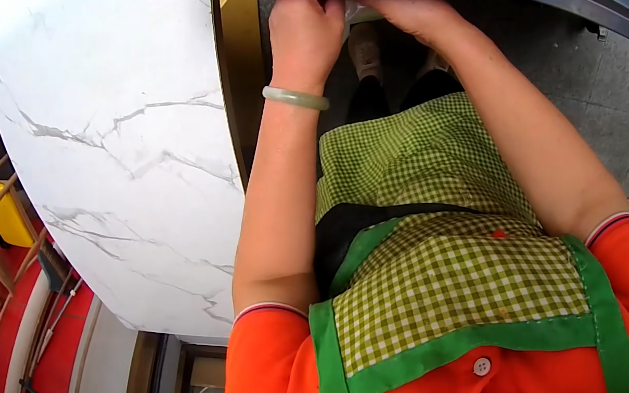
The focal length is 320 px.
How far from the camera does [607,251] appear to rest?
0.553ft

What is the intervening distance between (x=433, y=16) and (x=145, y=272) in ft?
2.47

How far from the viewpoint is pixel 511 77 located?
0.24 metres

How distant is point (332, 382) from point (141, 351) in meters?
1.04

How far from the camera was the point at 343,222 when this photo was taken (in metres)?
0.40

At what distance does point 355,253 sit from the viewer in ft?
1.21

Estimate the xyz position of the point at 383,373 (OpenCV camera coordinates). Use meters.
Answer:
(0.038, 0.109, 0.172)

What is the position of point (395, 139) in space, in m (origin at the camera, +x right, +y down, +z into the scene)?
(0.150, -0.108, 0.581)

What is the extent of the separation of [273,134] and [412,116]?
37.0 centimetres

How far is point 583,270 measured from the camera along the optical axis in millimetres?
156

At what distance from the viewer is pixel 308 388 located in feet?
0.67

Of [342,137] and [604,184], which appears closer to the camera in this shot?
[604,184]

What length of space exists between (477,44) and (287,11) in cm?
17.7

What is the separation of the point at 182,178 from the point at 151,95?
15.3 centimetres

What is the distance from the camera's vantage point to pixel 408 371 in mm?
162

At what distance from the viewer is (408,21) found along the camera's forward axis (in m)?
0.26

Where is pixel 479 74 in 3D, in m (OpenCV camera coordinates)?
(0.145, -0.114, 0.249)

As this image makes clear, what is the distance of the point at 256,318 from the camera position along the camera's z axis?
0.925 ft

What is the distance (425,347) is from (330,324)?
8.5cm
